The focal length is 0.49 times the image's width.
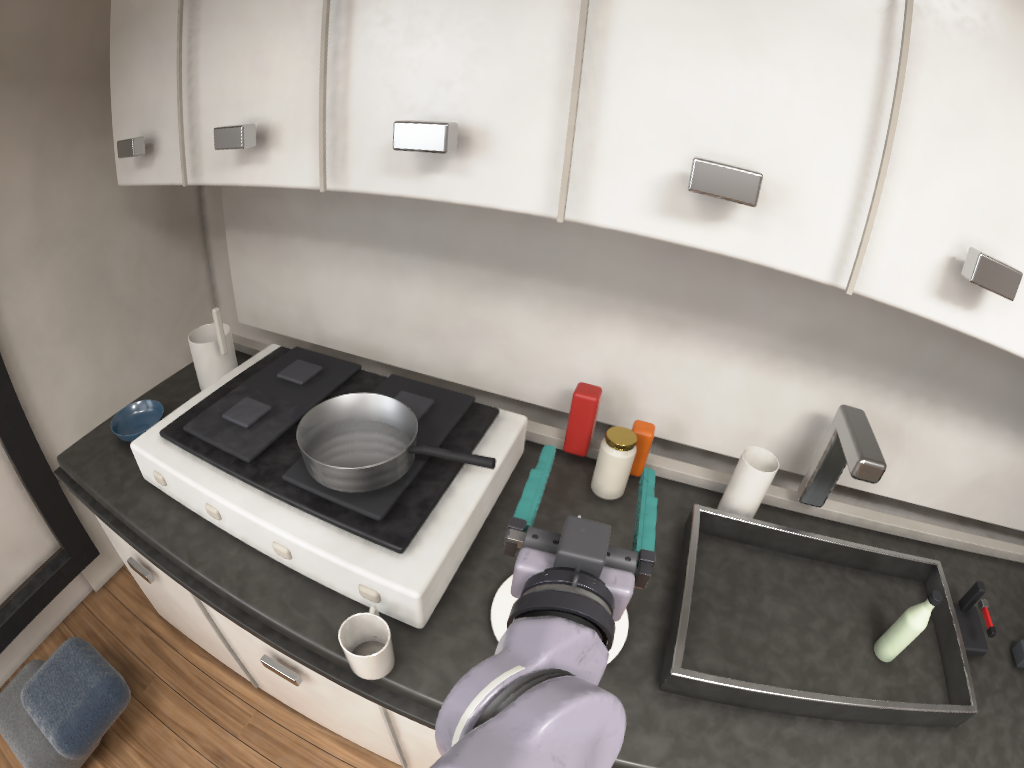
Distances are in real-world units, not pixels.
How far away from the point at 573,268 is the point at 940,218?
886mm

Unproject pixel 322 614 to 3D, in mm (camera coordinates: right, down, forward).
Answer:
(-383, 466, 895)

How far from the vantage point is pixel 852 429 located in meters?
0.959

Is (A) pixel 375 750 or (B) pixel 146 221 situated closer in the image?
(A) pixel 375 750

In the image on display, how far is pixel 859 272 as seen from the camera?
64.7 cm

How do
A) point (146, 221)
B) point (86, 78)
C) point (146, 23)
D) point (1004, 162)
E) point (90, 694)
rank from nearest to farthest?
point (1004, 162) → point (146, 23) → point (90, 694) → point (86, 78) → point (146, 221)

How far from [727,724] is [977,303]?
34.44 inches

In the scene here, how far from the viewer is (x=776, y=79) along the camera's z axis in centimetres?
56.2

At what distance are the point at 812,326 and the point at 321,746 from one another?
6.552 feet

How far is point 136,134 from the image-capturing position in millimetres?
1005

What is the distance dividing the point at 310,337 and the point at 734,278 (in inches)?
55.59

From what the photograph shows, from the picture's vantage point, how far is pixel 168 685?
4.485 feet

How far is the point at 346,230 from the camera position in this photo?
57.25 inches

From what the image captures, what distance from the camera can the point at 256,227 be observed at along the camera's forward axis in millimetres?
1572

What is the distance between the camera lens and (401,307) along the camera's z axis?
4.998 feet

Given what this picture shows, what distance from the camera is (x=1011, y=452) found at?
999 mm

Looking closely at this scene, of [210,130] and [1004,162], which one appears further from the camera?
[210,130]

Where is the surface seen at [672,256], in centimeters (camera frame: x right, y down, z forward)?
(39.5, -31.4, 117.0)

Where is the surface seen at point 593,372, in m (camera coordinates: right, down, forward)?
(0.230, -0.032, 1.405)

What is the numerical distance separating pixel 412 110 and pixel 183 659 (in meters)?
2.049

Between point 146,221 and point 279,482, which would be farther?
point 146,221

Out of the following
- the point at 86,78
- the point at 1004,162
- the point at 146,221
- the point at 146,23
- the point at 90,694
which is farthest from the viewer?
the point at 146,221

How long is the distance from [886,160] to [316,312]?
166.2cm
